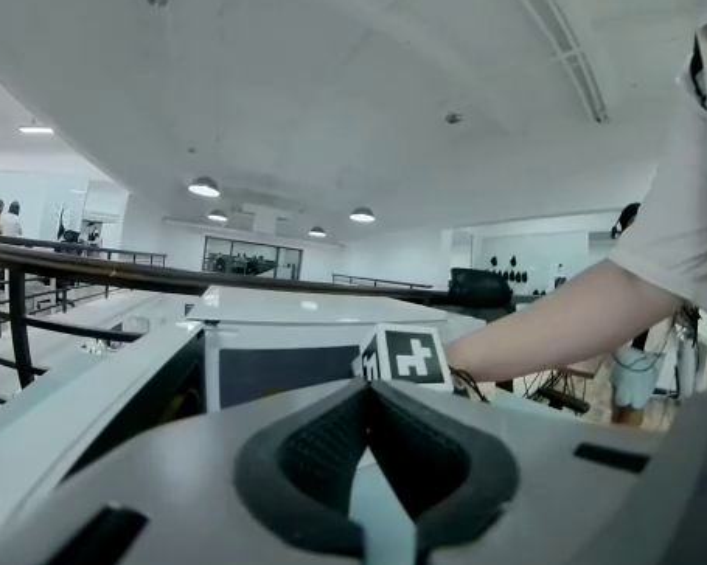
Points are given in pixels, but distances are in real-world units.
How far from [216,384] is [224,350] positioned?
0.149 feet

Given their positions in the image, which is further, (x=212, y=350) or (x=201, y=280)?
(x=201, y=280)

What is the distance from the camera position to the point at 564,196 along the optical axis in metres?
2.515

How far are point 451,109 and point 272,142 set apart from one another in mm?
3250

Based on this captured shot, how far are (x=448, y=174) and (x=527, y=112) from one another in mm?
1929

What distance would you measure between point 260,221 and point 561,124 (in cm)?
693.3

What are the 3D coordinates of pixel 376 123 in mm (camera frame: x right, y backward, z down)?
(356, -3374, -2648)

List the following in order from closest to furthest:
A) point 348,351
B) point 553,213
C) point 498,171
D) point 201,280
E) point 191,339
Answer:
point 191,339 < point 348,351 < point 201,280 < point 553,213 < point 498,171

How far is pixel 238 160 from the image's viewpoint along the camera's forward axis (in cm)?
451.2

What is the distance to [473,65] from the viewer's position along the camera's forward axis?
1.892m

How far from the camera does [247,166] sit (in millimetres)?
4774

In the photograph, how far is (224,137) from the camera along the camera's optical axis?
3714mm

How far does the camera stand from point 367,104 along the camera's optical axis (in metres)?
2.947

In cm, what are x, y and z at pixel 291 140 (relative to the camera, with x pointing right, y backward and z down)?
(-121.7, -392.8, -266.8)

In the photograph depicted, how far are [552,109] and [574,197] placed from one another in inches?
52.26

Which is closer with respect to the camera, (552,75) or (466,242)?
(552,75)

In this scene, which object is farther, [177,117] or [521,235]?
[521,235]

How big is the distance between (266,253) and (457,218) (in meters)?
5.189

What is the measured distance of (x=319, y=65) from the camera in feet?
7.487

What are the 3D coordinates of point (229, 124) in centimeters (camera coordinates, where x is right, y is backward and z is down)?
(-225.5, -338.9, -273.5)

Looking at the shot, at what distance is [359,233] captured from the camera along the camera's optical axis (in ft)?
21.472

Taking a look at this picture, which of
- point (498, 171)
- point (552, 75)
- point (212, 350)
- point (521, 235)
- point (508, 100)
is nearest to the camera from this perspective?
point (212, 350)

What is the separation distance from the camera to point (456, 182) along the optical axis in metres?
4.056
